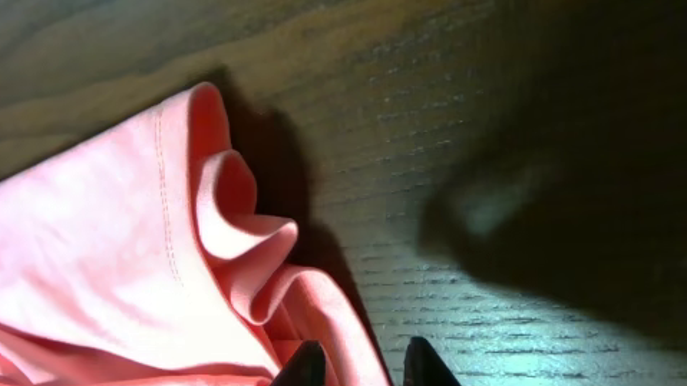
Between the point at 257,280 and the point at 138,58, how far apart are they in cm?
8.8

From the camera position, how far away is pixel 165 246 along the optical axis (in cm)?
13.6

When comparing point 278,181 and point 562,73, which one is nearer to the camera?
point 562,73

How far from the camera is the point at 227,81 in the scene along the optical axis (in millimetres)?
140

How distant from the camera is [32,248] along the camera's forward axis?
18.4 cm

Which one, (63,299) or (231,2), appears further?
(63,299)

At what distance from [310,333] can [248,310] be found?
2.1 cm

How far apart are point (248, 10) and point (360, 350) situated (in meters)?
0.100

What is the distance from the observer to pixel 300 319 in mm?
134

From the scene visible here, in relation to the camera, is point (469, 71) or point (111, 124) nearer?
point (469, 71)

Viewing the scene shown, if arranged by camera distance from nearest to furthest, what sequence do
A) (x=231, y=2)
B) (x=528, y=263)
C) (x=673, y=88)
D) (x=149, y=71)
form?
(x=673, y=88) → (x=528, y=263) → (x=231, y=2) → (x=149, y=71)

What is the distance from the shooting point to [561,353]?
103 mm

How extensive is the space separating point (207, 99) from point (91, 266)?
0.078 metres

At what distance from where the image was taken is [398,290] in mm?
123

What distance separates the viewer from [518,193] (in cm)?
10.1

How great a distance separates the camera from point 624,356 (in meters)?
0.096

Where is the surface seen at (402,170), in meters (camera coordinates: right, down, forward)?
(0.015, -0.006, 0.116)

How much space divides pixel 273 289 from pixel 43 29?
5.57 inches

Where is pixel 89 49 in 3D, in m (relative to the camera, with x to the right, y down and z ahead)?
(-0.091, -0.051, 0.171)

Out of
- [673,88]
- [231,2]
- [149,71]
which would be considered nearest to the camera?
[673,88]

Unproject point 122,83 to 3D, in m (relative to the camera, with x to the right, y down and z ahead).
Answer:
(-0.077, -0.038, 0.166)

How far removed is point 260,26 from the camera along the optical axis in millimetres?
129
